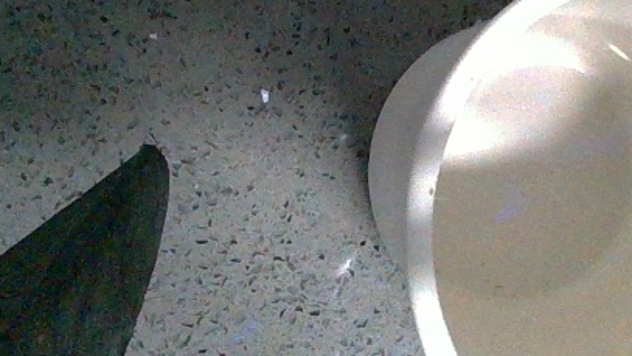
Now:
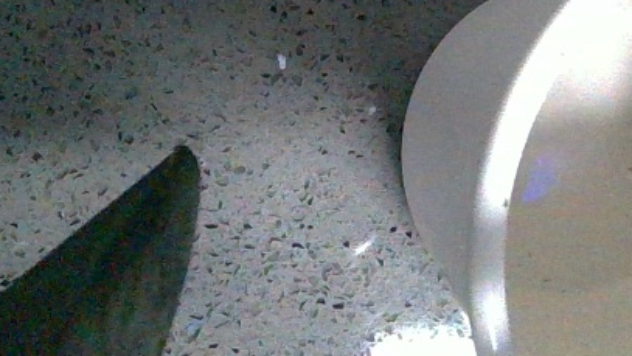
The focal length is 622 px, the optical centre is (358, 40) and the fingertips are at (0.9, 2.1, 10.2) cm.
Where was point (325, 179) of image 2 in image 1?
[302, 199]
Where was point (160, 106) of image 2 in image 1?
[158, 135]
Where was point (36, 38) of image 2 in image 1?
[50, 76]
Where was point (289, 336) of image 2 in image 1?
[270, 341]
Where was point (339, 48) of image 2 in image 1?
[314, 84]
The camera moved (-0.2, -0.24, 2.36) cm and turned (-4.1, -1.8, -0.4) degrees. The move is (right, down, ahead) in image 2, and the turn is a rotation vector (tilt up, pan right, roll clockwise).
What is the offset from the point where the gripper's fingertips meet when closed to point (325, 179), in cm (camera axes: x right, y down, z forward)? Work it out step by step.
Match in image 1: (302, 199)
Lens distortion: small
Without the rotation = (302, 199) rotated by (4.1, 1.8, 0.4) degrees = (321, 152)
Shift in y = 152 - 179 = -27 px
Pixels from centre = 152 - 40 = 112 px
Depth = (focal length * move down - pixels from centre * move ahead) / shift = (622 * (-0.24) - 112 * 2.36) / (-27) = (-149.28 - 264.32) / (-27) = -413.6 / (-27) = 15.3 cm
Right of the camera = (x - centre x) * depth / focal length = (325 - 358) * 15.3 / 622 = -0.8 cm
Down from the camera = (y - centre y) * depth / focal length = (179 - 40) * 15.3 / 622 = 3.4 cm
Offset = (right, down, depth) - fingertips = (-0.8, 3.4, 15.3) - (0.9, 2.1, 10.2) = (-1.7, 1.3, 5.1) cm
Is that point where the fingertips would close? no
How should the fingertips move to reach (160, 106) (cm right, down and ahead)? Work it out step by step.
Match in image 1: (158, 135)
Lens distortion: small
Without the rotation = (158, 135) rotated by (4.1, 1.8, 0.4) degrees = (180, 88)
Shift in x = 180 - 160 = 20 px
Pixels from centre = 180 - 358 = -178 px
Depth = (focal length * move right - pixels from centre * move ahead) / shift = (622 * (-0.2) - (-178) * 2.36) / 20 = (-124.4 - (-420.08)) / 20 = 295.68 / 20 = 14.8 cm
Right of the camera = (x - centre x) * depth / focal length = (160 - 358) * 14.8 / 622 = -4.7 cm
Down from the camera = (y - centre y) * depth / focal length = (106 - 40) * 14.8 / 622 = 1.6 cm
Offset = (right, down, depth) - fingertips = (-4.7, 1.6, 14.8) - (0.9, 2.1, 10.2) = (-5.6, -0.5, 4.6) cm
Is that point where the fingertips would close? no
